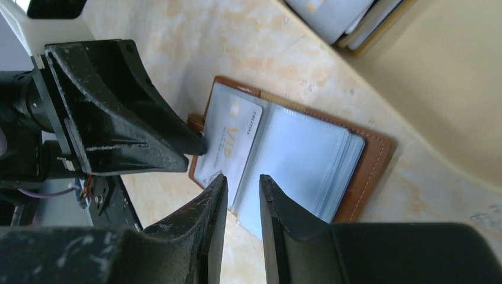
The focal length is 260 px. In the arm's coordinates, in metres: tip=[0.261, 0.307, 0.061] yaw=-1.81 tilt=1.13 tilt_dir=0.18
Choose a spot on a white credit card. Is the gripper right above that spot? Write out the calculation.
White credit card: at (234, 115)
Going straight down, the gripper lands at: (288, 177)
Offset right in the picture ≈ -0.041 m
Offset up in the picture ≈ 0.050 m
Picture right, in the arm's axes = (cos(yaw), sin(yaw)) = (cos(-1.81), sin(-1.81)) = (-0.237, -0.972)
Picture up, in the arm's axes = (-sin(yaw), cos(yaw)) = (0.972, -0.237)
Move = offset right × picture right + offset up × picture up = -0.041 × (-0.237, -0.972) + 0.050 × (0.972, -0.237) = (0.058, 0.028) m
Goal = tip + move = (0.261, 0.307) + (0.058, 0.028) = (0.319, 0.335) m
Distance to move = √(0.058² + 0.028²) = 0.064 m
Lined up (within 0.02 m)? 0.064 ≥ 0.02, so no
